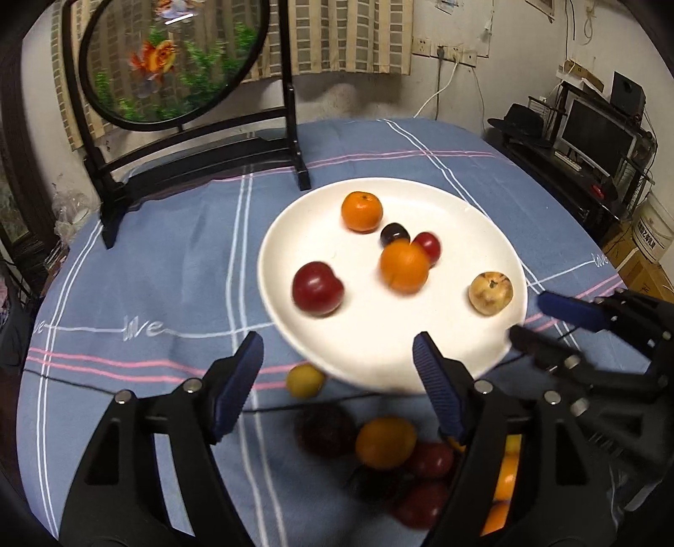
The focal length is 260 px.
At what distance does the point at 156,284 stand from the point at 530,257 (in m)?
0.438

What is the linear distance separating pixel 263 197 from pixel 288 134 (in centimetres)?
10.9

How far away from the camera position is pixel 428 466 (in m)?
0.119

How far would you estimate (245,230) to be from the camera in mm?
296

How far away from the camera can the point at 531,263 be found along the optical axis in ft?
0.802

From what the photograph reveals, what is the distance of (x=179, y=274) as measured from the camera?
0.247m

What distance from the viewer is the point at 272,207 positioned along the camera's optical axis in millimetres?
329

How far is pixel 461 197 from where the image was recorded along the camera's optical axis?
0.323 meters

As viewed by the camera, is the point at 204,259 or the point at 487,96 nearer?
the point at 204,259

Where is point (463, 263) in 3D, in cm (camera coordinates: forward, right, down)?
(24.8, 13.3, -0.3)

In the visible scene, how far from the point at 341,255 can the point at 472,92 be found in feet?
3.924

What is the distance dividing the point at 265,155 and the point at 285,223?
183mm

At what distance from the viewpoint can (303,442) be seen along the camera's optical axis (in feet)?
0.453

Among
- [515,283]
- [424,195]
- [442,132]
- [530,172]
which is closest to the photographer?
[515,283]

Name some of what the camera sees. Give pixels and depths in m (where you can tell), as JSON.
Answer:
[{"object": "blue checked tablecloth", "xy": [148, 261], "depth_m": 0.262}, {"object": "white plate", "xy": [464, 337], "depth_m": 0.197}, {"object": "black stand", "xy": [181, 63]}, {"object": "monitor", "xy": [598, 131]}, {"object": "small red fruit", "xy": [429, 246], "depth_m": 0.226}, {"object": "dark red apple", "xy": [317, 288], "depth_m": 0.190}]

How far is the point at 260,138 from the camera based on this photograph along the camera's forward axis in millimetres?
353

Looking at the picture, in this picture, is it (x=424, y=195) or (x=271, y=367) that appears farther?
(x=424, y=195)

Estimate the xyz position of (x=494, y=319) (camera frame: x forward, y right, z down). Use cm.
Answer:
(19.8, 14.1, 4.7)
